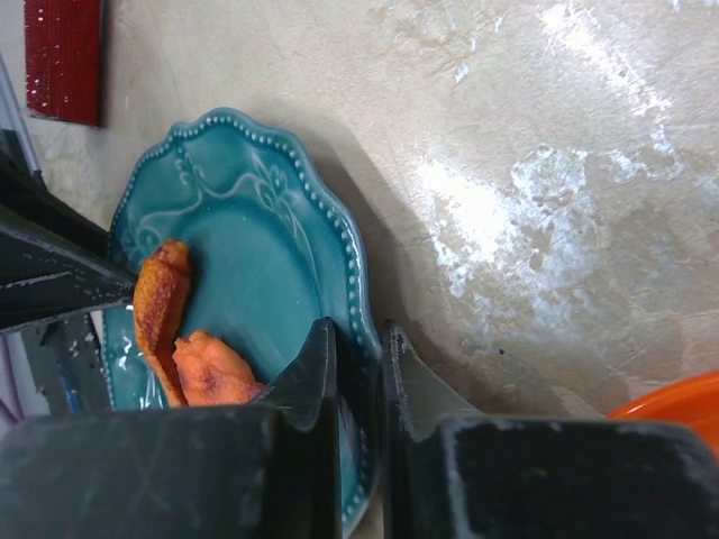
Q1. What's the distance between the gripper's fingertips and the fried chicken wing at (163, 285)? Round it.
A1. Approx. 11 centimeters

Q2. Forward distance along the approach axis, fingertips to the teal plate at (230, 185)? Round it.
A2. Approx. 7 centimeters

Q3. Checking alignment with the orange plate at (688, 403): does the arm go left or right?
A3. Right

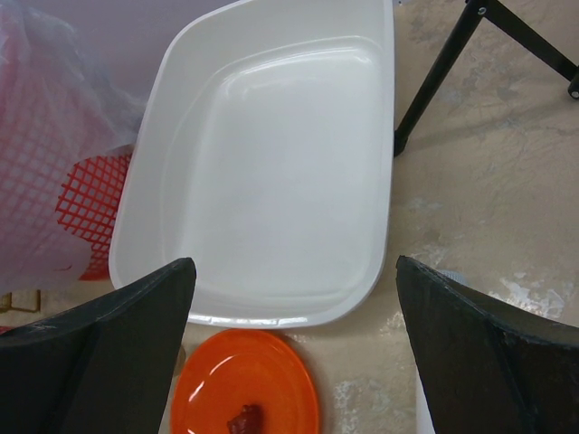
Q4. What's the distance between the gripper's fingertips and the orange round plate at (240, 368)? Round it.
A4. Approx. 23 centimeters

